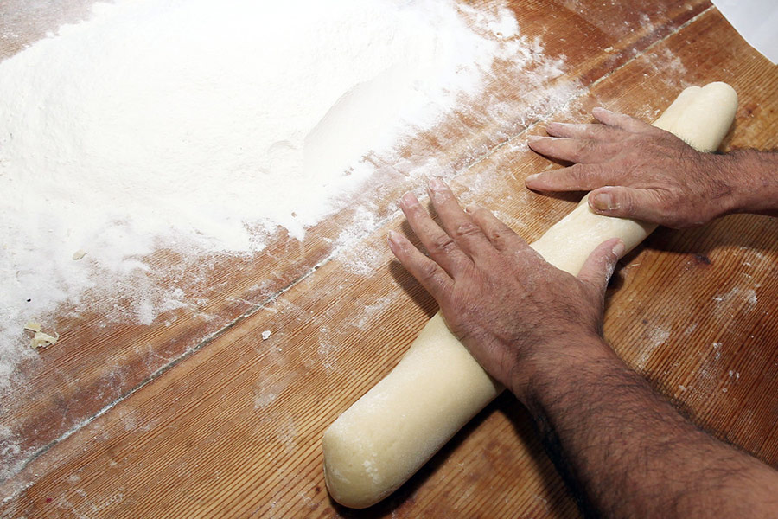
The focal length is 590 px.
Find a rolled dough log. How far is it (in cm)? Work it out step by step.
Pixel: (451, 369)
Endpoints: (330, 494), (731, 89)
Apparent span = √((731 - 330)² + (494 - 89)²) = 570 px
True span ≈ 45.0 cm
Distance = focal length × true span / apparent span = 590 × 45.0 / 570 = 46.6 cm
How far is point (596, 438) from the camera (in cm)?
40.9
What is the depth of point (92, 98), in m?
0.578
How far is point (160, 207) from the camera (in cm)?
56.8
